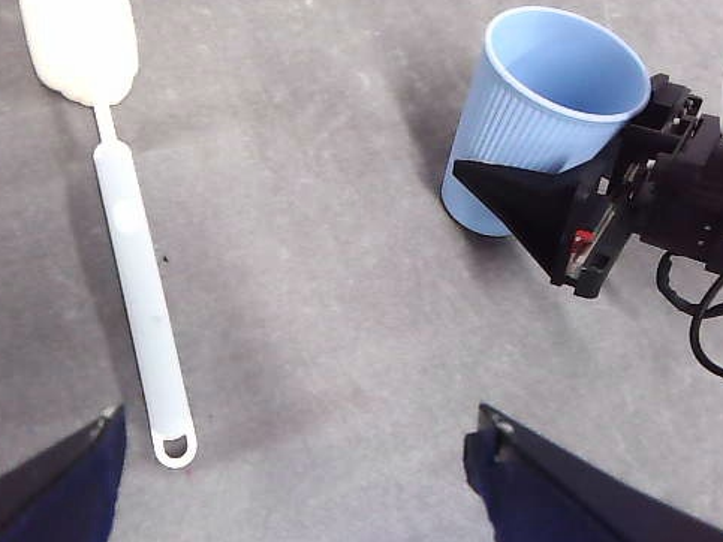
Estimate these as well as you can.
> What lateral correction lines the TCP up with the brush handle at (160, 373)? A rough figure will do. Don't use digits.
Left by six centimetres
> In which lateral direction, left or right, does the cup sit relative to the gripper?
Right
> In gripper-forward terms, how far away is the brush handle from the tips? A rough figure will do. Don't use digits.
Seventeen centimetres
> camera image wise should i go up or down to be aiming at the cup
Up
